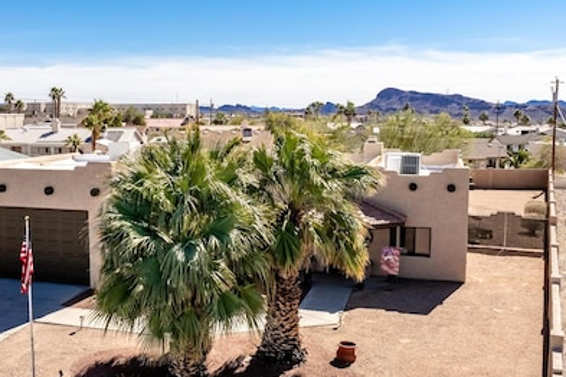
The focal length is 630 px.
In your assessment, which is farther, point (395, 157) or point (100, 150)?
point (100, 150)

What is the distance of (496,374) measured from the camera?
14.4 meters

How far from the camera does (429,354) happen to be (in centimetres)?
1553

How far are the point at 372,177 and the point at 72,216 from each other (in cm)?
1074

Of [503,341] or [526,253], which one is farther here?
[526,253]

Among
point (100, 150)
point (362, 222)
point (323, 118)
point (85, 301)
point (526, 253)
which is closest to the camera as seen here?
point (362, 222)

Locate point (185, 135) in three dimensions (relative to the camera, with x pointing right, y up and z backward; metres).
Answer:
(-2.11, 1.13, -13.43)

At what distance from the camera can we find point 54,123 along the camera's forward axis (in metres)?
60.0

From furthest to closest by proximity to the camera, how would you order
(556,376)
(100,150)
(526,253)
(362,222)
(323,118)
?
(323,118) → (100,150) → (526,253) → (362,222) → (556,376)

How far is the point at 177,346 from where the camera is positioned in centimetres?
1122

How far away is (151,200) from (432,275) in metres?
13.5

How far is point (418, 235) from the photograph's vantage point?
2242 centimetres

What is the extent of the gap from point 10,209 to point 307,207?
12077mm

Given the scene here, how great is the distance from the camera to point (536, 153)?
2527 inches

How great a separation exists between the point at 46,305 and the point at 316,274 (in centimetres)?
945

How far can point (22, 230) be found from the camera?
20.9 meters

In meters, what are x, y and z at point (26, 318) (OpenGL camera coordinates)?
(-7.25, -3.69, -17.26)

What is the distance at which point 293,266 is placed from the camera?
13.2m

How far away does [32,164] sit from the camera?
2310cm

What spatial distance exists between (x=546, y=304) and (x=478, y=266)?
5.21 metres

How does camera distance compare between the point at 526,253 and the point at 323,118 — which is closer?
the point at 526,253

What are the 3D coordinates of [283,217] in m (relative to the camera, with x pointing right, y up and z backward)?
(-0.01, -0.63, -13.48)

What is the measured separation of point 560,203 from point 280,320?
108ft
